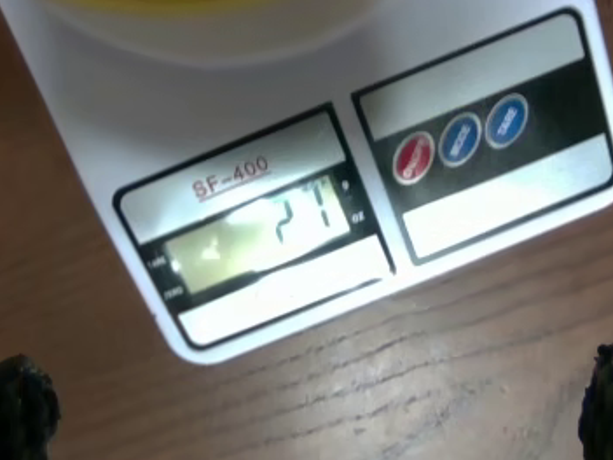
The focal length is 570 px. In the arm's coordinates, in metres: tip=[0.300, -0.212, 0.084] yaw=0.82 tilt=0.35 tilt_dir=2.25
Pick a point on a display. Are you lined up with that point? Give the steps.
Display: pixel (285, 224)
Going straight down, the gripper lands at: (306, 281)
Offset right in the picture ~ -0.006 m
Offset up in the picture ~ 0.018 m
Picture right, in the arm's axes = (cos(yaw), sin(yaw)) = (cos(0.82), sin(0.82)) = (0.682, 0.731)
Picture up, in the arm's axes = (-sin(yaw), cos(yaw)) = (-0.731, 0.682)
Move = offset right * picture right + offset up * picture up = -0.006 * (0.682, 0.731) + 0.018 * (-0.731, 0.682) = (-0.017, 0.008) m
Target = tip + move = (0.300, -0.212) + (-0.017, 0.008) = (0.283, -0.204) m
Distance to move = sqrt((-0.017)**2 + 0.008**2) = 0.019 m
Lined up (within 0.02 m)? 0.019 < 0.02, so yes
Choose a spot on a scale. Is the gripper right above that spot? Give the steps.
Scale: pixel (385, 132)
Going straight down, the gripper lands at: (306, 281)
Offset right in the picture ~ 0.023 m
Offset up in the picture ~ 0.044 m
Picture right, in the arm's axes = (cos(yaw), sin(yaw)) = (cos(0.82), sin(0.82)) = (0.682, 0.731)
Picture up, in the arm's axes = (-sin(yaw), cos(yaw)) = (-0.731, 0.682)
Move = offset right * picture right + offset up * picture up = 0.023 * (0.682, 0.731) + 0.044 * (-0.731, 0.682) = (-0.016, 0.047) m
Target = tip + move = (0.300, -0.212) + (-0.016, 0.047) = (0.284, -0.165) m
Distance to move = sqrt((-0.016)**2 + 0.047**2) = 0.050 m
Lined up (within 0.02 m)? 0.050 >= 0.02, so no
